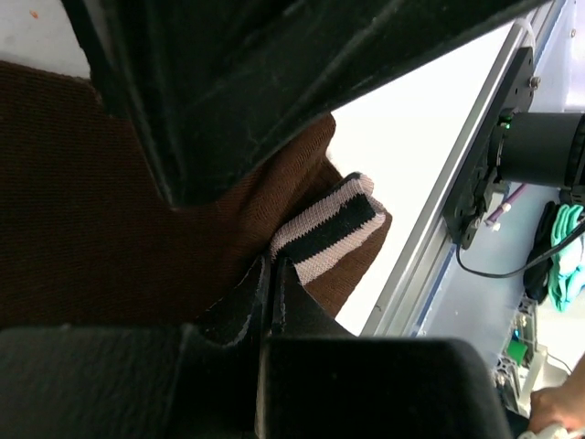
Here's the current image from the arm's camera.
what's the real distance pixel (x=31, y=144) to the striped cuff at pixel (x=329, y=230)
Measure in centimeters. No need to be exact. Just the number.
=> 10
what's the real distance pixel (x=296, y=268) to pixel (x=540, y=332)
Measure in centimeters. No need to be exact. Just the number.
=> 82
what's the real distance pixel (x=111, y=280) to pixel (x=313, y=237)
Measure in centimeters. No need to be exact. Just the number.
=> 7
